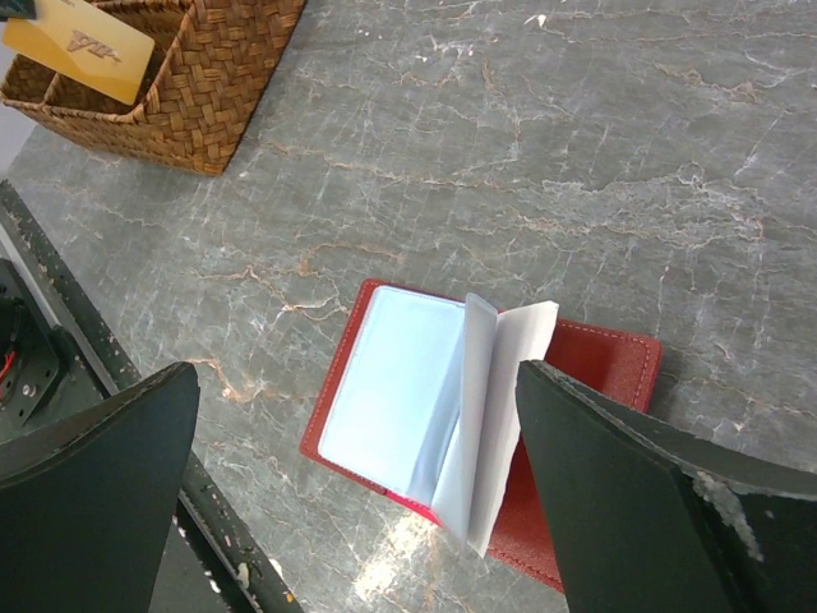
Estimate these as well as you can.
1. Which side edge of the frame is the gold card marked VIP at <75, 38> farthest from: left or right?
Right
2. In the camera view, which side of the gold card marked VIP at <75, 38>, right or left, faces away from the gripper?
Left
